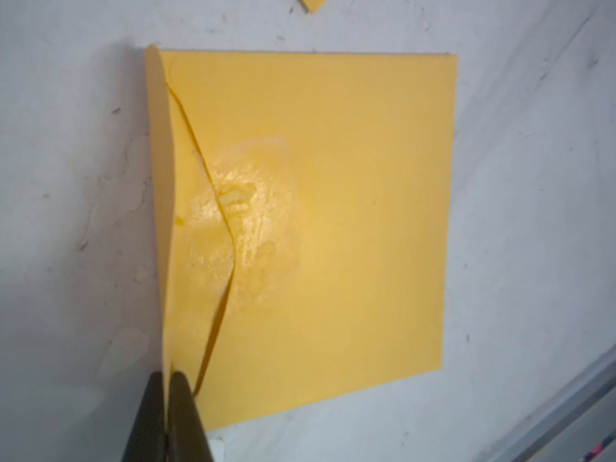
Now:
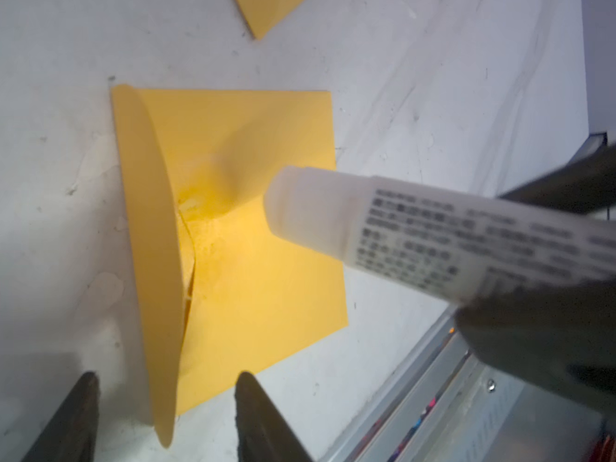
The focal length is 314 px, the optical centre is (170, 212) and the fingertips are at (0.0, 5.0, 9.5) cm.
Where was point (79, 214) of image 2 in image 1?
[93, 269]
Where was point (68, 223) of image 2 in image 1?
[82, 280]
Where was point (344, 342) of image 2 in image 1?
[449, 383]
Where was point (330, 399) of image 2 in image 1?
[427, 451]
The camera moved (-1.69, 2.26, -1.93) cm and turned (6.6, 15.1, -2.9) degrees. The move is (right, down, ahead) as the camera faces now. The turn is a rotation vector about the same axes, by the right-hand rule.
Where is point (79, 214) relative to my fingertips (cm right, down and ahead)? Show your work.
In image 1: (93, 269)
Lens distortion: small
Corrected for the turn = (93, 269) rotated by (-6.6, -15.1, 2.9) degrees = (-12, 309)
Parallax in y = 309 − 214 = 95 px
Pixels from centre = 309 − 212 = 97 px
Depth = (focal length × move down − pixels from centre × move ahead) ÷ parallax = (314 × 2.26 − 97 × (-1.93)) ÷ 95 = (709.64 − (-187.21)) ÷ 95 = 896.85 ÷ 95 = 9.4 cm
Right of the camera = (x − centre x) × depth ÷ focal length = (79 − 170) × 9.4 ÷ 314 = -2.7 cm
Down from the camera = (y − centre y) × depth ÷ focal length = (214 − 212) × 9.4 ÷ 314 = 0.1 cm
From the fingertips = (right, down, depth) − fingertips = (-2.7, 0.1, 9.4) − (0.0, 5.0, 9.5) = (-2.7, -4.9, -0.1) cm
Between the fingers? no
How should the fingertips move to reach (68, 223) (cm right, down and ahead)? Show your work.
In image 1: (82, 280)
Lens distortion: small
Corrected for the turn = (82, 280) rotated by (-6.6, -15.1, 2.9) degrees = (-27, 323)
Parallax in y = 323 − 223 = 100 px
Pixels from centre = 323 − 212 = 111 px
Depth = (focal length × move down − pixels from centre × move ahead) ÷ parallax = (314 × 2.26 − 111 × (-1.93)) ÷ 100 = (709.64 − (-214.23)) ÷ 100 = 923.87 ÷ 100 = 9.2 cm
Right of the camera = (x − centre x) × depth ÷ focal length = (68 − 170) × 9.2 ÷ 314 = -3.0 cm
Down from the camera = (y − centre y) × depth ÷ focal length = (223 − 212) × 9.2 ÷ 314 = 0.3 cm
From the fingertips = (right, down, depth) − fingertips = (-3.0, 0.3, 9.2) − (0.0, 5.0, 9.5) = (-3.0, -4.7, -0.3) cm
Between the fingers? no
